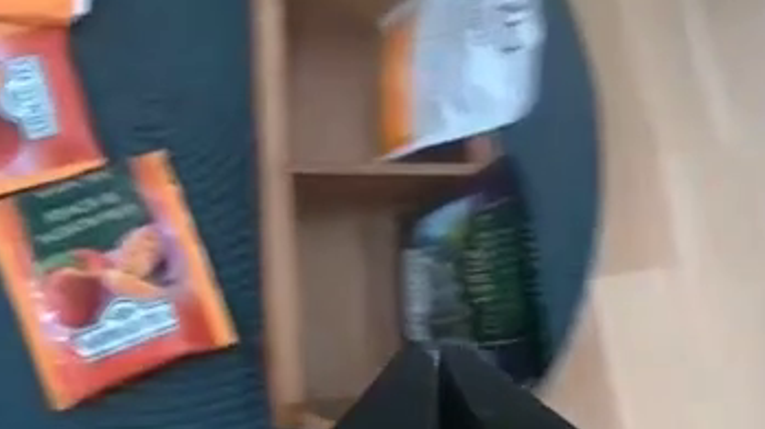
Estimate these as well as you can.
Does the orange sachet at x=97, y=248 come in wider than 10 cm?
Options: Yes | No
No
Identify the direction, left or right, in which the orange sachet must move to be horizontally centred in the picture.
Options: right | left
right
